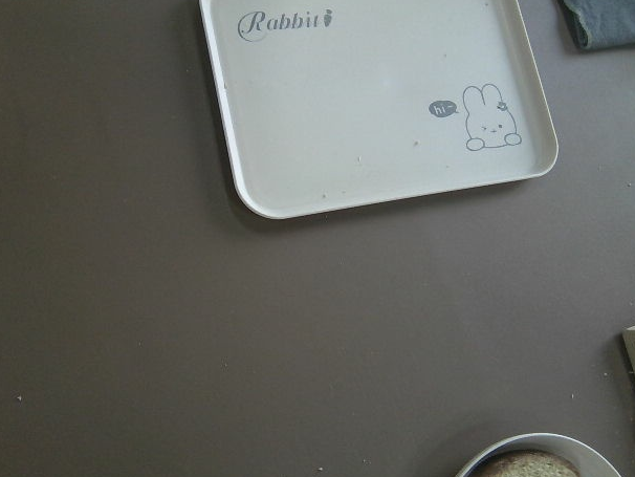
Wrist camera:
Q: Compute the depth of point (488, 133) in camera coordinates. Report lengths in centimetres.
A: 46.0 centimetres
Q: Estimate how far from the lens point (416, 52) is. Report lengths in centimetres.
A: 45.7 centimetres
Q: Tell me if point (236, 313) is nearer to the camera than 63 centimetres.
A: Yes
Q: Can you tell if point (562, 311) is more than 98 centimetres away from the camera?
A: No
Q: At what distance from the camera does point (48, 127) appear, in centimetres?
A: 36.6 centimetres
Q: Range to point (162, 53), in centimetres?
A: 39.8 centimetres
